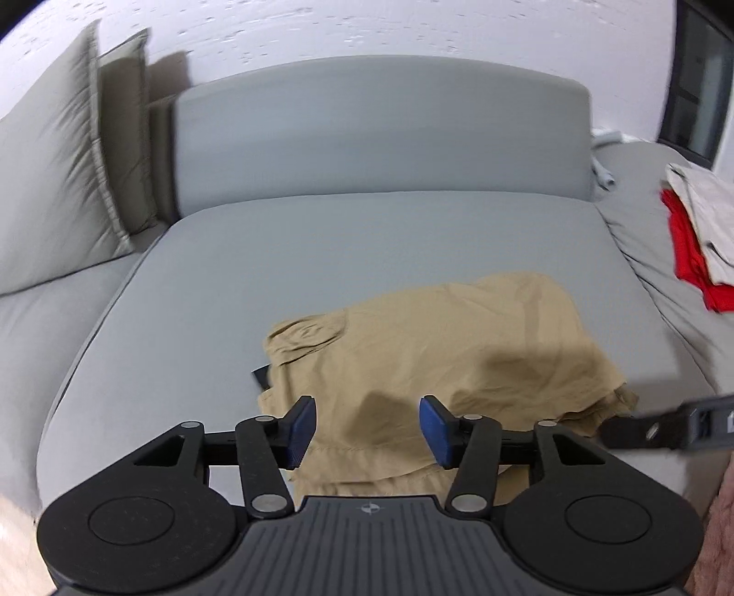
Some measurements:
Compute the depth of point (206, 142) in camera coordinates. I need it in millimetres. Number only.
546
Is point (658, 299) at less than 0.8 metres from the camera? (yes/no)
Yes
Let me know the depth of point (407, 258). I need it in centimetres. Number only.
41.8
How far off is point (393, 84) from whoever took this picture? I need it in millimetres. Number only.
500
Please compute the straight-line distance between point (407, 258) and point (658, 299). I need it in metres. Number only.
0.378
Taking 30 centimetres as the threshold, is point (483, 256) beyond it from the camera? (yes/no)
Yes
